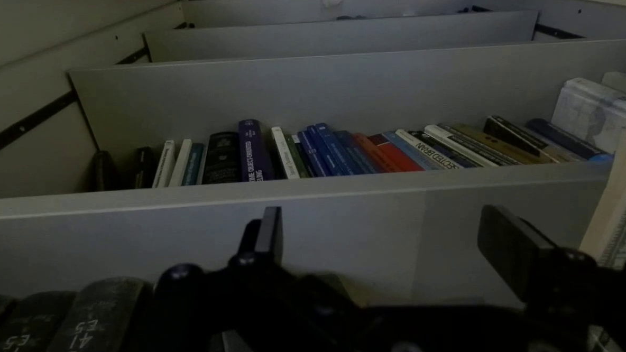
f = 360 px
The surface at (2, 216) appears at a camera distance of 24cm.
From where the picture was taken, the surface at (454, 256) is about 28cm away.
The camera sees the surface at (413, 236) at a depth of 27cm.
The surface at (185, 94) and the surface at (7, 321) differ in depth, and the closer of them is the surface at (7, 321).
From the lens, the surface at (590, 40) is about 59cm away.
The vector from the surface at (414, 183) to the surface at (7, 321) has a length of 31cm.
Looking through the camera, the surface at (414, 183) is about 25cm away.
